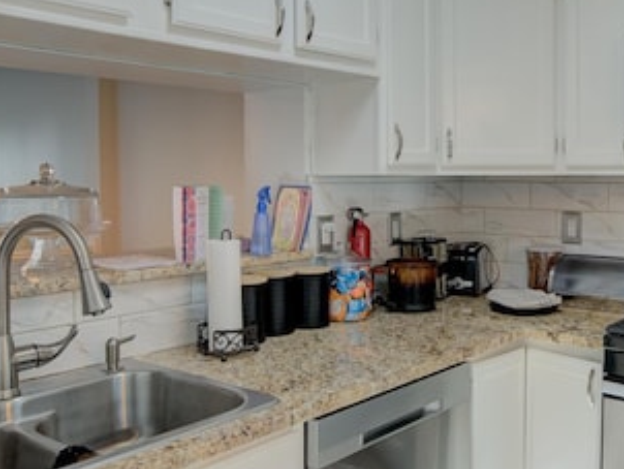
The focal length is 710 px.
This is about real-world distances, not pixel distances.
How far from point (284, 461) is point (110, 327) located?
2.13 feet

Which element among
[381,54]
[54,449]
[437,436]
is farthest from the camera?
[381,54]

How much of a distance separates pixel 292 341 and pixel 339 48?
87 centimetres

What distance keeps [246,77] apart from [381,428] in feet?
3.86

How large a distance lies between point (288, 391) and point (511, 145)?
1.29 meters

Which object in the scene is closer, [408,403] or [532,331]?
[408,403]

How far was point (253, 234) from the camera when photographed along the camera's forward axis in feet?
8.10

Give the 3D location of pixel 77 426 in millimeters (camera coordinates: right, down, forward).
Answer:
(-521, 437, 1759)

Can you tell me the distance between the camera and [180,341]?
6.85 feet

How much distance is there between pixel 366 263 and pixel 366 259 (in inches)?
4.7

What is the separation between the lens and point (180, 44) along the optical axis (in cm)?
174

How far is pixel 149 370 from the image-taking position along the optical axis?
1.84 meters

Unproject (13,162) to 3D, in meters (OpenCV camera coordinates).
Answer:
(-0.99, -0.25, 2.61)

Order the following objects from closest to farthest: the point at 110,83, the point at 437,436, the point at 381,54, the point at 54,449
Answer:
the point at 54,449 < the point at 437,436 < the point at 381,54 < the point at 110,83

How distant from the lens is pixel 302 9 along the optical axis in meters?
1.99

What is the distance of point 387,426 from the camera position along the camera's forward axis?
1.74 meters

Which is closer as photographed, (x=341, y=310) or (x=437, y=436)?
(x=437, y=436)

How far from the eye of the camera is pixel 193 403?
1752 mm

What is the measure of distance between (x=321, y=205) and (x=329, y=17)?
2.24 ft

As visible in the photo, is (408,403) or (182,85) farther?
(182,85)

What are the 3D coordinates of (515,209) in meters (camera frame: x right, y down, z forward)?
(0.85, -0.10, 2.86)

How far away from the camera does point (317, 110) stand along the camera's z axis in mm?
2448

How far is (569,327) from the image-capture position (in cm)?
210
